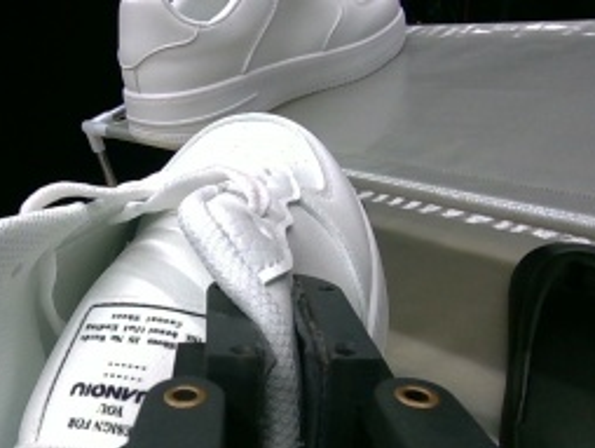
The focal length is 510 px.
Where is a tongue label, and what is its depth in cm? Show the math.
Pixel: (130, 334)
Opposite edges: (58, 438), (159, 308)
Size in the image = sqrt((159 - 58)^2 + (438 - 308)^2) = 165 px
Actual size ≈ 3.1 cm
Distance = focal length * actual size / size in the image = 510 * 3.1 / 165 = 9.6 cm
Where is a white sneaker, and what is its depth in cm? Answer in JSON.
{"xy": [219, 57], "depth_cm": 33.4}
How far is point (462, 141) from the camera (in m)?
0.288
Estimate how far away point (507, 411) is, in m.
0.324
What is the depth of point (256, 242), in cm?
10.1
